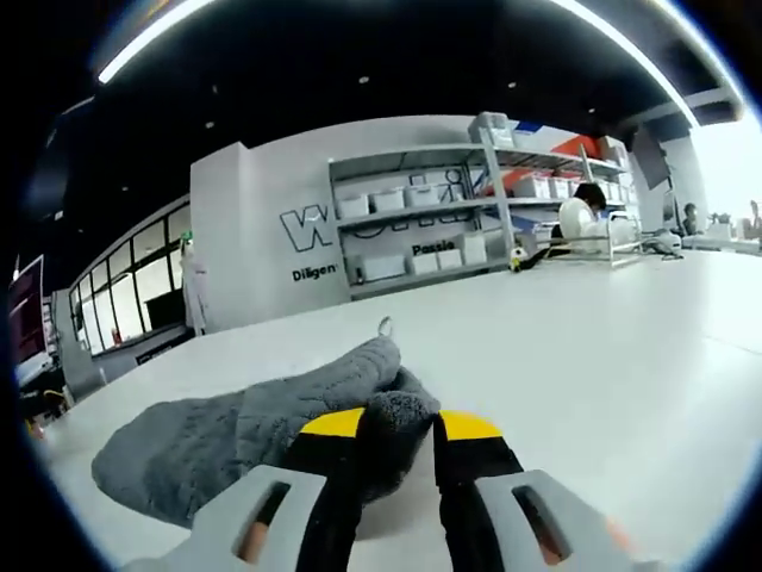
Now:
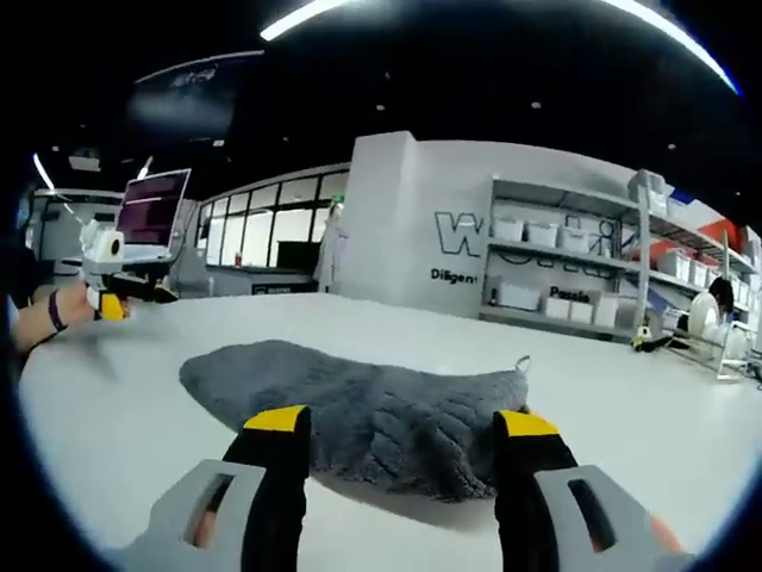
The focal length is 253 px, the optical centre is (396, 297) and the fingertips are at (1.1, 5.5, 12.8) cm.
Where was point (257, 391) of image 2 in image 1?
[146, 466]
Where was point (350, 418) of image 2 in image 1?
[222, 457]
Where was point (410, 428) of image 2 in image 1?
[268, 446]
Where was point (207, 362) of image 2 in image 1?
[105, 456]
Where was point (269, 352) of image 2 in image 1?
[151, 419]
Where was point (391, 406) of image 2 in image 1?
[244, 430]
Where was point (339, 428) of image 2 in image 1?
[213, 472]
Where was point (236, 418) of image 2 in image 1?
[141, 502]
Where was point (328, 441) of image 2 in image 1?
[204, 489]
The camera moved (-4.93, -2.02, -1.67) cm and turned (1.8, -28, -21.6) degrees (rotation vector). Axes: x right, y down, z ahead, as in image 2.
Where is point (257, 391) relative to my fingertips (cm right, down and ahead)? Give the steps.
Same point in image 1: (146, 466)
Lens distortion: too large to triangulate
Depth by eye ≈ 20.6 cm
Right of the camera ≈ -13.4 cm
Down from the camera ≈ 9.1 cm
From the fingertips = (right, down, depth) - fingertips = (-13.4, 9.1, 20.6) - (1.1, 5.5, 12.8) = (-14.5, 3.6, 7.8) cm
Between the fingers? no
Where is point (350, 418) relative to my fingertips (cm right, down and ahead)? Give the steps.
Same point in image 1: (222, 457)
Lens distortion: too large to triangulate
Depth by eye ≈ 17.4 cm
Right of the camera ≈ -3.5 cm
Down from the camera ≈ 9.2 cm
From the fingertips = (right, down, depth) - fingertips = (-3.5, 9.2, 17.4) - (1.1, 5.5, 12.8) = (-4.6, 3.7, 4.6) cm
Between the fingers? no
